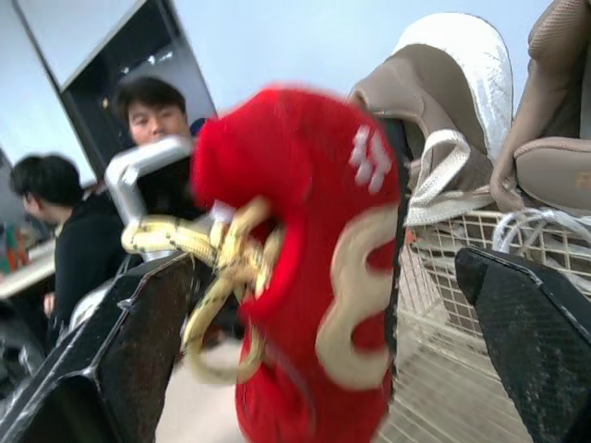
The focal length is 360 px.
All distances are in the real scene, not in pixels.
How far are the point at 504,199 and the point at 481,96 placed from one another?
0.095m

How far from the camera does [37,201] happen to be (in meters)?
0.975

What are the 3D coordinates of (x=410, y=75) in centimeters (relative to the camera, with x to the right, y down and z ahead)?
(7.9, -10.4, 24.5)

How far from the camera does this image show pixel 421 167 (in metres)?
0.239

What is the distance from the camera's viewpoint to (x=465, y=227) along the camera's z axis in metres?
0.248

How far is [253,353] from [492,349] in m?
0.060

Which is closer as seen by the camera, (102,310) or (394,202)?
(102,310)

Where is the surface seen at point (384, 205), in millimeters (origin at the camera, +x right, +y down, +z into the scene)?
(24, -6, 98)

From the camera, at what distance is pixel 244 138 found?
3.36 inches

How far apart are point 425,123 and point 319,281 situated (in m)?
0.189

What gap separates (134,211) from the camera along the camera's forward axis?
0.615 ft

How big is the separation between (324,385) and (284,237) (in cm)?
4.1

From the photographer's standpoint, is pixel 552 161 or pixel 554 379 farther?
pixel 552 161

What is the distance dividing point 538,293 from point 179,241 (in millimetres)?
91

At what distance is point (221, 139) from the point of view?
8.6cm

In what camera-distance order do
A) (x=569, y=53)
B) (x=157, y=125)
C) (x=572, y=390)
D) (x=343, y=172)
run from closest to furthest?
(x=572, y=390)
(x=343, y=172)
(x=569, y=53)
(x=157, y=125)

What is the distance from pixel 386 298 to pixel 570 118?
0.163 m

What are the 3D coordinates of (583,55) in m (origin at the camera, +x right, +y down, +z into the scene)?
(0.131, -0.078, 0.160)

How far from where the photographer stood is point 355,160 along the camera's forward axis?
91mm

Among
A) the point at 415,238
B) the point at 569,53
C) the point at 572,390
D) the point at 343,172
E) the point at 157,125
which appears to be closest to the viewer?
the point at 572,390

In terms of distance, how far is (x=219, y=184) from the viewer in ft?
0.297

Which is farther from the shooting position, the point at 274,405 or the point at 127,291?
the point at 274,405

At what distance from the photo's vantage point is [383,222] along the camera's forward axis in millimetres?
98
